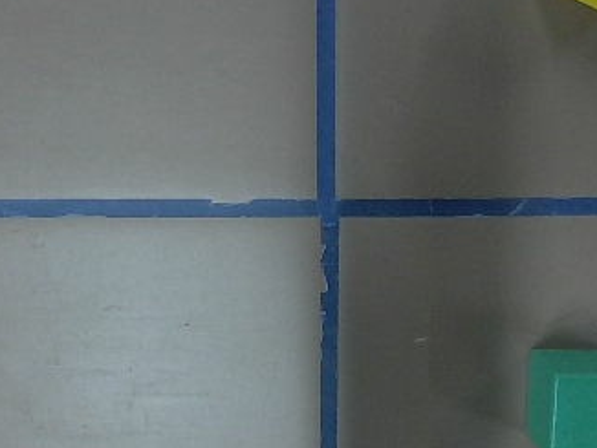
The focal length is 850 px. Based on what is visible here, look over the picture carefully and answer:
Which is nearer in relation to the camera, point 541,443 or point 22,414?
point 541,443

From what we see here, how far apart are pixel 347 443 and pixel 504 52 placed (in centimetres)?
23.1

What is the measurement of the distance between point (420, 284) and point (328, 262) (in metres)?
0.052

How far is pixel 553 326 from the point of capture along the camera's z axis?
0.467m

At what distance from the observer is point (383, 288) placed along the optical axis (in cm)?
46.4

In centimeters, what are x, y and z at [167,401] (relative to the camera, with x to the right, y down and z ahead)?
(-7.3, 10.0, 47.2)

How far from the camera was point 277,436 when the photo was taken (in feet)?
1.558

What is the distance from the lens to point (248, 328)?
1.533 ft

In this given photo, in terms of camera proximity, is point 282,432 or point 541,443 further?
point 282,432

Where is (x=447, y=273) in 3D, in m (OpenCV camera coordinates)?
(0.082, 0.027, 0.463)

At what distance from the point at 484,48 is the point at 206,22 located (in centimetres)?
14.5

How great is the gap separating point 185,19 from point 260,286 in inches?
5.73

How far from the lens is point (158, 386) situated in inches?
18.55

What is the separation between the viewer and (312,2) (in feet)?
1.463

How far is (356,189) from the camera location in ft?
1.502

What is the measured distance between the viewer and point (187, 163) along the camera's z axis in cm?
45.6

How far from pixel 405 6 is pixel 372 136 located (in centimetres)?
6.8

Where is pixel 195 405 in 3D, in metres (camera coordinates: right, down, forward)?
(-0.058, 0.102, 0.473)

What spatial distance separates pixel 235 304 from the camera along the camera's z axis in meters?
0.465

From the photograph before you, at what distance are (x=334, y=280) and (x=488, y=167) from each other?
10.3 cm
